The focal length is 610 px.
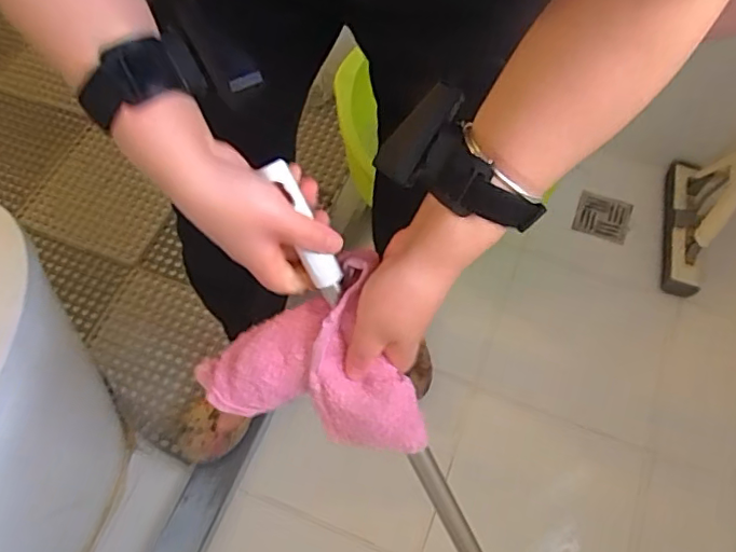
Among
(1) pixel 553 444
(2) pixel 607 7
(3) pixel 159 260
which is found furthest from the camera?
(3) pixel 159 260

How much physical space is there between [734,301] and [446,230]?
1.11 m

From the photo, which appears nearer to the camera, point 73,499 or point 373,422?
point 373,422

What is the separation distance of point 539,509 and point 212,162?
91.4cm

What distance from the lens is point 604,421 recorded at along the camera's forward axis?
1119 mm

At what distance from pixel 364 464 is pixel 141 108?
2.695 feet

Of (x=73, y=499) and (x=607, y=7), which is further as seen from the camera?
(x=73, y=499)

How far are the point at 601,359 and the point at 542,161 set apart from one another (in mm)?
932

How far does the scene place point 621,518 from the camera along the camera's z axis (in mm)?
1012

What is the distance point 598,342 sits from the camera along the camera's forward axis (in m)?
1.20

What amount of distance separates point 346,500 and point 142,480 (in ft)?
1.11

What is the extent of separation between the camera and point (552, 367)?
1.19m

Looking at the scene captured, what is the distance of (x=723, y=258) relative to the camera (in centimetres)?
131.8

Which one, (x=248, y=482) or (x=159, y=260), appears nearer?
(x=248, y=482)

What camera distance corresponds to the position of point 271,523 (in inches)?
39.42

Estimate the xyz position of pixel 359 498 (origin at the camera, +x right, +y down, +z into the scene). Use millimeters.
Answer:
(-14, 374, 1024)

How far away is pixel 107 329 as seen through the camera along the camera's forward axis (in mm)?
1147

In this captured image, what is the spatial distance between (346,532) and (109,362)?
52.3 centimetres

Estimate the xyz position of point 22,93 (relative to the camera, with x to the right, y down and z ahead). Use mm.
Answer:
(-811, -429, 1431)

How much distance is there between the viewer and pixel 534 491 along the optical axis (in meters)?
1.07

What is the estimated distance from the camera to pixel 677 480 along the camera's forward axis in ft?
3.36

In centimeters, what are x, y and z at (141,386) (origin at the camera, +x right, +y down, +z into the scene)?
(-40.6, 19.9, 109.6)

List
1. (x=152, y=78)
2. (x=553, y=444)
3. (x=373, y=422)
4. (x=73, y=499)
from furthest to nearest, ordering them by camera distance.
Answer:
(x=553, y=444) → (x=73, y=499) → (x=373, y=422) → (x=152, y=78)
